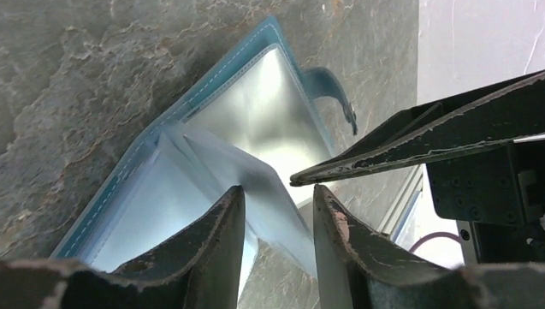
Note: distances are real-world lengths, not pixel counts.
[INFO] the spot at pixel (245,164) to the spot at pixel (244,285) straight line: 114 mm
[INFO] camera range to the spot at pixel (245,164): 145 mm
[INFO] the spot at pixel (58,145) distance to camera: 126 mm
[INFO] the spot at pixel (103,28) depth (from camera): 132 mm
